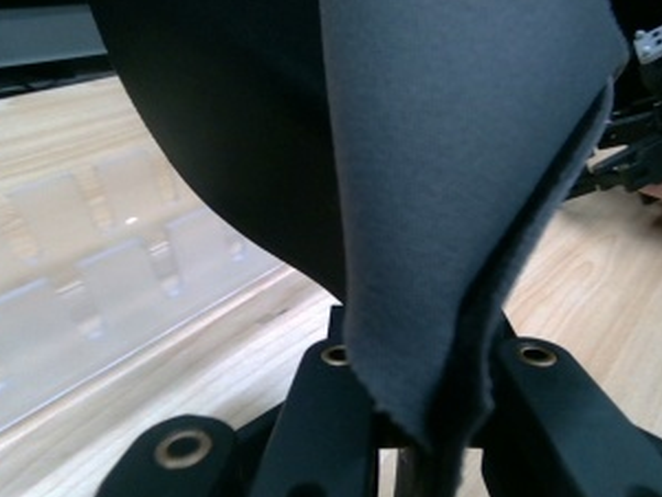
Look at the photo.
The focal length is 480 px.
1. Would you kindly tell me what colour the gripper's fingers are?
Black
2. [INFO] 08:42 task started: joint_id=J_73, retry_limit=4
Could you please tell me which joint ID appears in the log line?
J_73
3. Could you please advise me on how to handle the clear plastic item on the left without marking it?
Lift it gently by its edges and avoid scraping or pressing hard on its surface.
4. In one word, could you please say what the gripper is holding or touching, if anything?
Fabric
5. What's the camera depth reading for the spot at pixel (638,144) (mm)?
350
